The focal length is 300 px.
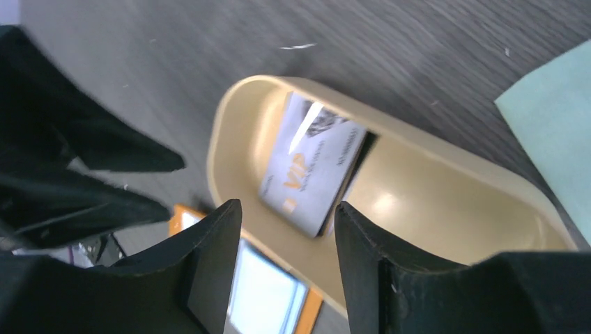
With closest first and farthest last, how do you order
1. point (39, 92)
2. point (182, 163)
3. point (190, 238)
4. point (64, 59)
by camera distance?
1. point (190, 238)
2. point (39, 92)
3. point (182, 163)
4. point (64, 59)

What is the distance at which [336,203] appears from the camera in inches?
7.54

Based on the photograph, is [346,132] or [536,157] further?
[346,132]

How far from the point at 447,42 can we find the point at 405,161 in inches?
2.44

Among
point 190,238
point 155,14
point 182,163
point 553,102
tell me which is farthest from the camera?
point 155,14

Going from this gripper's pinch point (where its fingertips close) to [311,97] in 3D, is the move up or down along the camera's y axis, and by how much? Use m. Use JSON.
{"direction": "up", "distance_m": 0.056}

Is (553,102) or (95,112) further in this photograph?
(95,112)

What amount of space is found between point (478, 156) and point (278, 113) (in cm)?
11.8

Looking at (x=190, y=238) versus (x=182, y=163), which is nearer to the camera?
(x=190, y=238)

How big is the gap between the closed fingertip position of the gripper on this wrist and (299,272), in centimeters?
5.0

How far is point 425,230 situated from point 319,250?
0.07m

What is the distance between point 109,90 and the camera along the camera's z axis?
0.34m

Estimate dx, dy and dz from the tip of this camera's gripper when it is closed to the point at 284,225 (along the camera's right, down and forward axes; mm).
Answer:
(-2, 20, 60)

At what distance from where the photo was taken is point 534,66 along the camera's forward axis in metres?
0.13

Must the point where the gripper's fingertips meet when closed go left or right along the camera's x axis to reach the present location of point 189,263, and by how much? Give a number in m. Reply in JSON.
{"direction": "left", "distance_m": 0.023}

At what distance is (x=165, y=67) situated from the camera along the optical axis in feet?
0.89

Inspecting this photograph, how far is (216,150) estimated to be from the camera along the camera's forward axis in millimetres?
197

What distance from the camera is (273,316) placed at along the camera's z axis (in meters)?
0.25

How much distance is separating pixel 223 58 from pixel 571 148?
0.700 ft

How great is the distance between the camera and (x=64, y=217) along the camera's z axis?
172 millimetres

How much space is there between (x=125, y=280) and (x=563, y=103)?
165 millimetres

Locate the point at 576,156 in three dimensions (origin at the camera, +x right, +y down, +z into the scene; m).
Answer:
(0.119, -0.006, 0.125)

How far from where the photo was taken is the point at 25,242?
0.17 meters

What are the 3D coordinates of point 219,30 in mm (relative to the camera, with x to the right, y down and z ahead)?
(-55, -106, 225)

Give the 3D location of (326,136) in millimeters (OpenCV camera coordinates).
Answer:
(21, -21, 179)

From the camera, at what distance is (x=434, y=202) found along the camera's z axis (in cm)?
16.2

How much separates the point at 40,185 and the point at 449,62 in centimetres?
21.4
